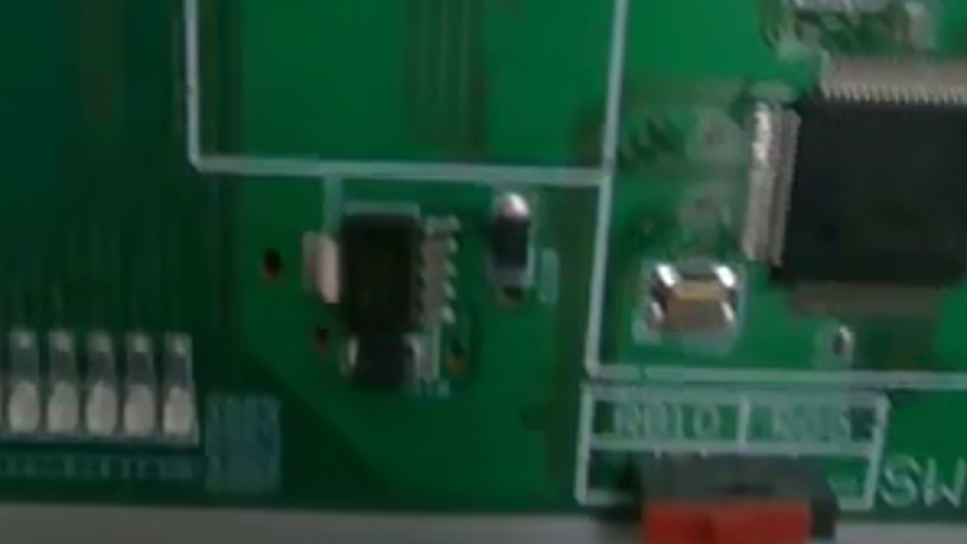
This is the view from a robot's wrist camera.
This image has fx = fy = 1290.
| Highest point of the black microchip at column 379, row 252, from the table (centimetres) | 16 |
